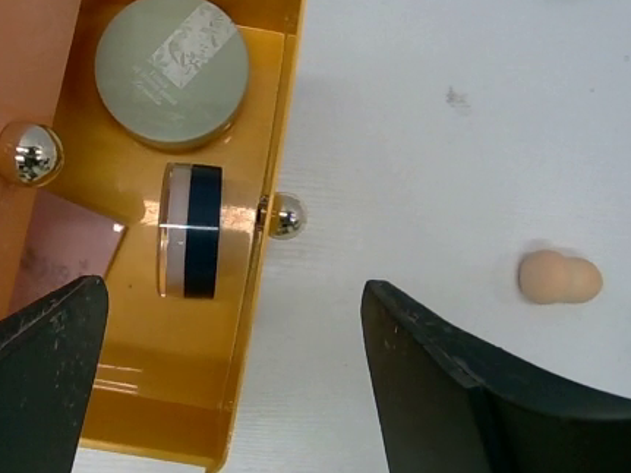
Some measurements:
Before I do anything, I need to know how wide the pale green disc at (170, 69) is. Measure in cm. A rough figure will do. approx. 8cm
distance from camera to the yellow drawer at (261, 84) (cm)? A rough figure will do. approx. 31cm
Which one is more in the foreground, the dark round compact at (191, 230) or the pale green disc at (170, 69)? the dark round compact
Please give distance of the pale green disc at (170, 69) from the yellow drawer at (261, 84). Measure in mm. approx. 53mm
